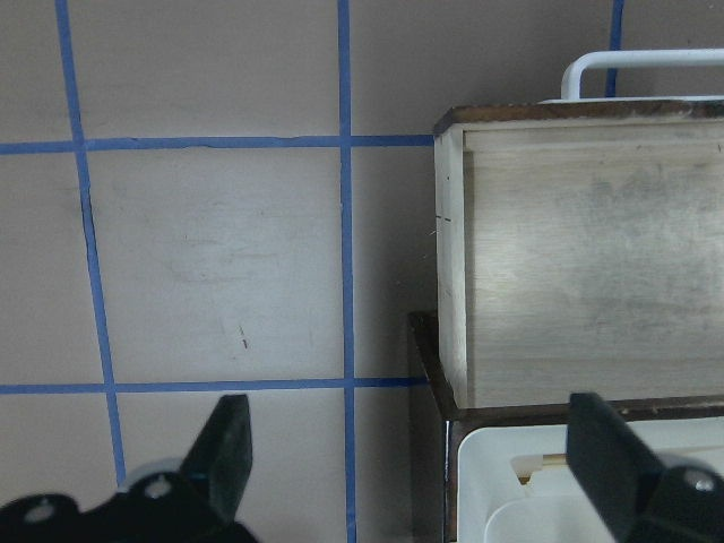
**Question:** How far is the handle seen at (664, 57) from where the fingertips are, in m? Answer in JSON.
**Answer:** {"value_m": 0.361}

